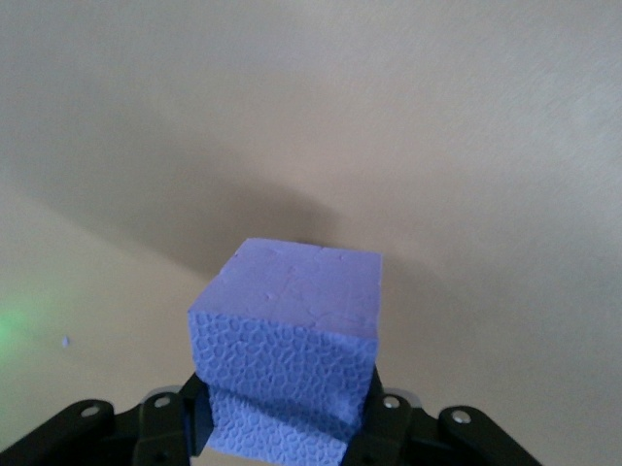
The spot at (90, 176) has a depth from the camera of 22.4 cm.
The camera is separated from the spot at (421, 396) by 24.5 cm.
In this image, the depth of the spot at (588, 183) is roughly 17.5 cm.
